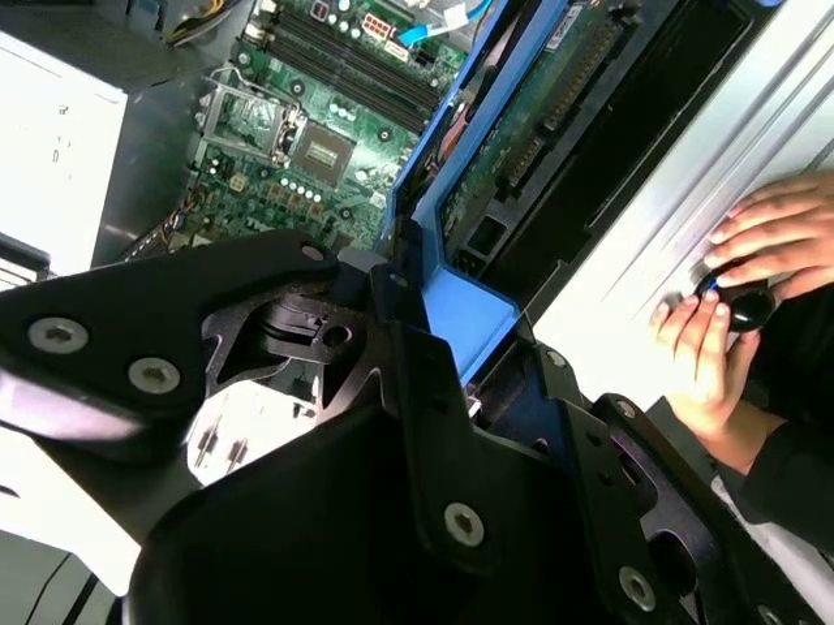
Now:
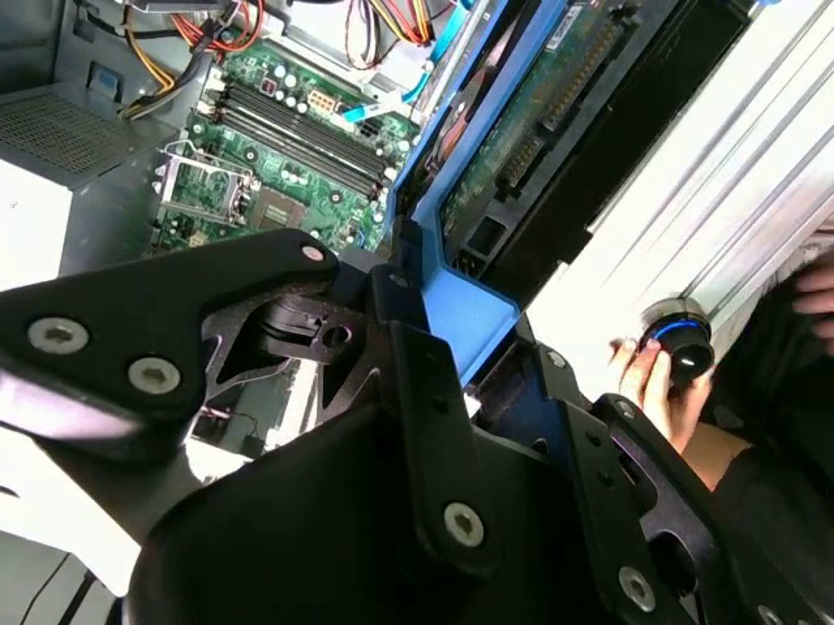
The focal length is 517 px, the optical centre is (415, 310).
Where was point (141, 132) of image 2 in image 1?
[185, 58]
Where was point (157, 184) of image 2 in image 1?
[200, 116]
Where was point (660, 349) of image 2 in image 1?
[718, 301]
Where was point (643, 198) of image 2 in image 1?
[703, 139]
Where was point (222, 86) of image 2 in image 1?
[272, 7]
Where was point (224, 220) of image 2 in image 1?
[267, 159]
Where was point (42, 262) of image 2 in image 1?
[90, 177]
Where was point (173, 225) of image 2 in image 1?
[214, 165]
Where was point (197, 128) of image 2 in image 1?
[243, 57]
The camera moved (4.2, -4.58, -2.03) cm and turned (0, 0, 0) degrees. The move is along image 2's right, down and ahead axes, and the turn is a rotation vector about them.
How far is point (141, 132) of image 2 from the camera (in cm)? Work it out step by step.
Same point in image 1: (185, 58)
Lens distortion: small
Corrected for the turn = (185, 58) rotated by (0, 0, 0) degrees = (185, 58)
Disparity in y = 58 - 132 = -74 px
Pixels from centre = 58 - 310 = -252 px
Depth = (focal length · move down - pixels from centre · move ahead) / disparity = (517 · (-4.58) - (-252) · (-2.03)) / (-74) = (-2367.86 - 511.56) / (-74) = -2879.42 / (-74) = 38.9 cm
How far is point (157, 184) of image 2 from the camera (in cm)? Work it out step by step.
Same point in image 1: (200, 116)
Lens distortion: small
Corrected for the turn = (200, 116) rotated by (0, 0, 0) degrees = (200, 116)
Disparity in y = 116 - 184 = -68 px
Pixels from centre = 116 - 310 = -194 px
Depth = (focal length · move down - pixels from centre · move ahead) / disparity = (517 · (-4.58) - (-194) · (-2.03)) / (-68) = (-2367.86 - 393.82) / (-68) = -2761.68 / (-68) = 40.6 cm
